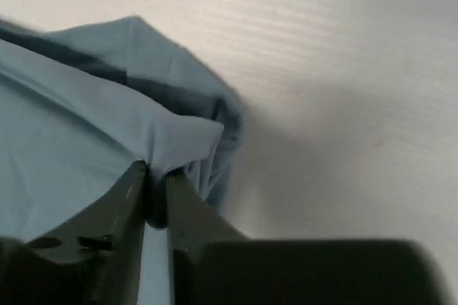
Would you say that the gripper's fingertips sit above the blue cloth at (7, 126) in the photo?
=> No.
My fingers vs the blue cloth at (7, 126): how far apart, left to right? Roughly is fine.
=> The side-to-side move that centers the gripper on the blue cloth at (7, 126) is 0.10 m left.
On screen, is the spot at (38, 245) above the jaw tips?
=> No.
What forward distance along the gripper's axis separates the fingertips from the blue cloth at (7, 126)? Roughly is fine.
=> The axial distance from the jaws to the blue cloth at (7, 126) is 0.07 m.
